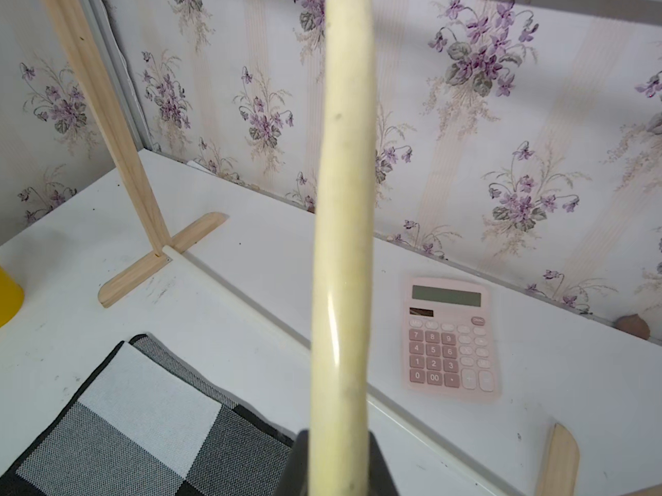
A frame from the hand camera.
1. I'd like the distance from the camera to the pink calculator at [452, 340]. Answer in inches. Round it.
approximately 18 in
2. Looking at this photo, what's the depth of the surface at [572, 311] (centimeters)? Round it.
approximately 56 cm
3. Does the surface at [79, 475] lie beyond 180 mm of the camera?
yes
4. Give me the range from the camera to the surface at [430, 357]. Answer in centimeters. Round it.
approximately 45 cm
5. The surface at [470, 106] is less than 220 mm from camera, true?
no
